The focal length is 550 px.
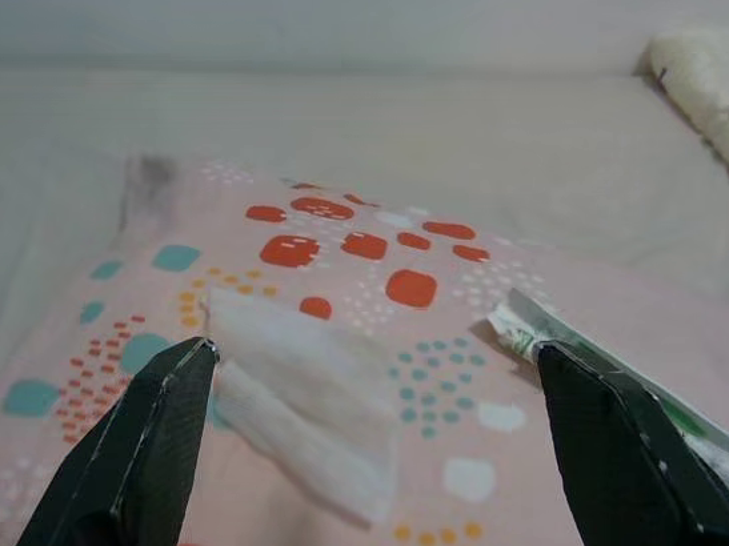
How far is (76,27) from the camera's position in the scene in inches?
32.14

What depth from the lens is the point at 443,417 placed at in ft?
0.926

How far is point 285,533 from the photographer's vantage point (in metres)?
0.257

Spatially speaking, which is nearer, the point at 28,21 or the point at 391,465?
the point at 391,465

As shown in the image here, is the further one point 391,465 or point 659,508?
point 391,465

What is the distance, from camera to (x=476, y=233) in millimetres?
398

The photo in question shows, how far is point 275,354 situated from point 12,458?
0.492 ft

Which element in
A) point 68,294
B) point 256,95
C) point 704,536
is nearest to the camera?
point 704,536

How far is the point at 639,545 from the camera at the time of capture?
0.074m

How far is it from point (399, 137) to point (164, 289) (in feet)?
1.684

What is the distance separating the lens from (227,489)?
26.5 cm

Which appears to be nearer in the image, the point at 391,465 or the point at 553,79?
the point at 391,465

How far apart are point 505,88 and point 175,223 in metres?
0.659

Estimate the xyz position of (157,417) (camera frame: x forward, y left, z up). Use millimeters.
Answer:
(79, 31, -21)

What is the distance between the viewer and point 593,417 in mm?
88

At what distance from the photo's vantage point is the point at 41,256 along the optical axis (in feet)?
1.781

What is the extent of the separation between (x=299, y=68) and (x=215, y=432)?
71.5 cm

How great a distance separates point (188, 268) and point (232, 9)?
626 millimetres

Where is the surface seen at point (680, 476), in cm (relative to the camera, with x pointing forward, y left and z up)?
(7.1, -4.1, -2.6)

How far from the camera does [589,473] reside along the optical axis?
0.288 ft

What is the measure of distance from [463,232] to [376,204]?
73mm

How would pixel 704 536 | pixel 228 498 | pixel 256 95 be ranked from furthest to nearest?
pixel 256 95 > pixel 228 498 > pixel 704 536

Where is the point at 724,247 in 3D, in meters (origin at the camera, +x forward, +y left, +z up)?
(0.632, -0.410, 0.029)
